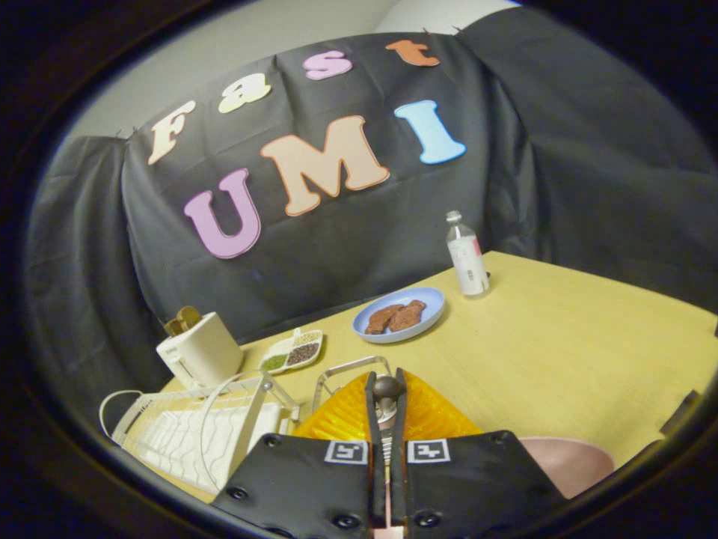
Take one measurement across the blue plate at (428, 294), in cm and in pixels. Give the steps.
True size ≈ 20.6 cm
Opposite edges: (355, 330), (444, 301)
Size in pixels = √((444 - 355)² + (330 - 301)²) = 94 px
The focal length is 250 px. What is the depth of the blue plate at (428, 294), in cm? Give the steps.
Depth = focal length · true size / size in pixels = 250 · 20.6 / 94 = 54.8 cm
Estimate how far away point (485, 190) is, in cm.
75.1
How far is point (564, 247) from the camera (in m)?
0.77
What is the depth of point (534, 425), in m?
0.19
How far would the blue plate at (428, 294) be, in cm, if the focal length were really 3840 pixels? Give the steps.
Depth = focal length · true size / size in pixels = 3840 · 20.6 / 94 = 841.5 cm
